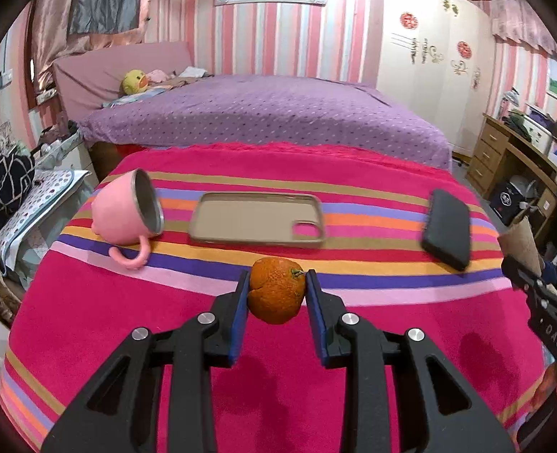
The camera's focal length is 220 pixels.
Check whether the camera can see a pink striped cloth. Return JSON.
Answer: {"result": true}
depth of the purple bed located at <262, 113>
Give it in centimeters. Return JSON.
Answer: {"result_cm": 81.6}
